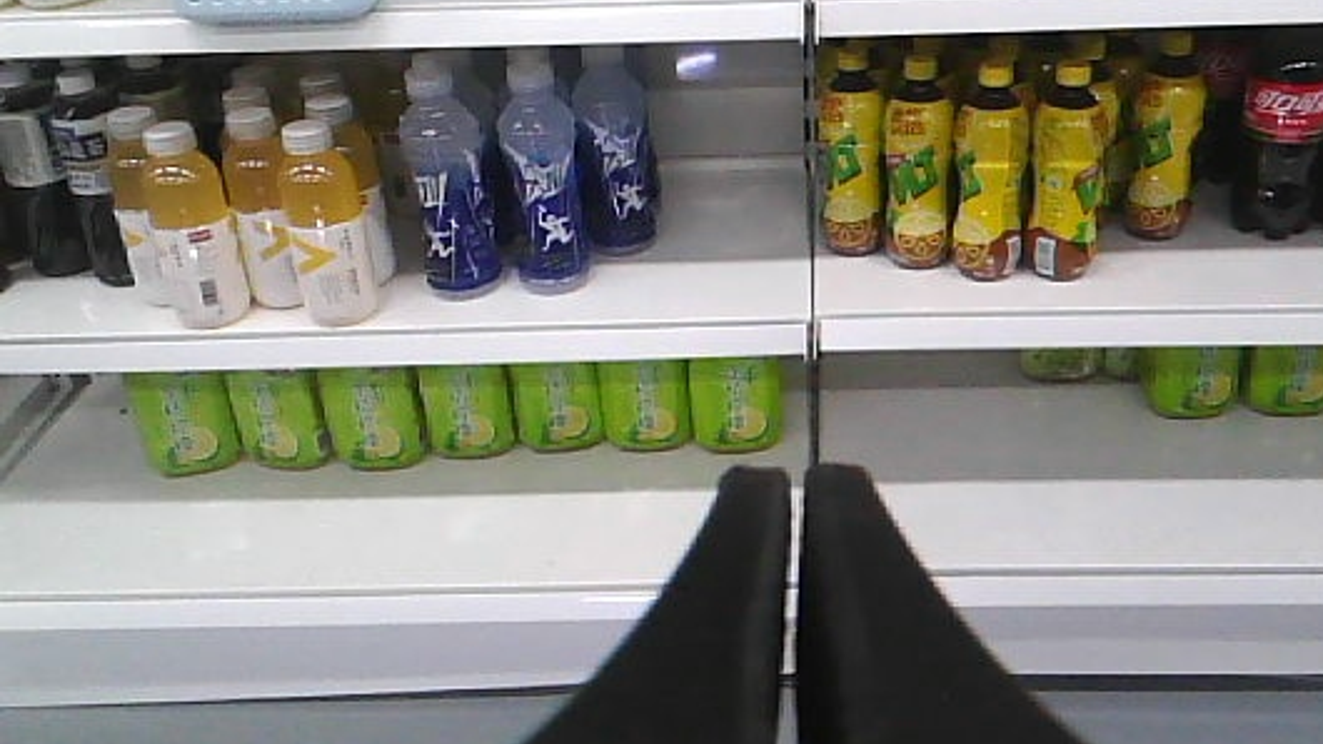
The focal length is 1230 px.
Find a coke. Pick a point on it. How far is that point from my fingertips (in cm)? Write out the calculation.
Where the fingertips would meet: at (797, 557), depth: about 12.0 cm
Coke: at (1289, 86), depth: about 115.1 cm
Forward = object depth - fingertip depth = 115.1 - 12.0 = 103.1 cm
Right of the fingertips: about 45.7 cm
Down from the fingertips: about -18.2 cm
Straight-line distance = sqrt(forward^2 + right^2 + down^2) = sqrt(103.1^2 + 45.7^2 + (-18.2)^2) = 114.2 cm
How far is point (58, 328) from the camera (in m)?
1.143
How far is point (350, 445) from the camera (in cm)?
134.8
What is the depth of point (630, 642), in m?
0.083
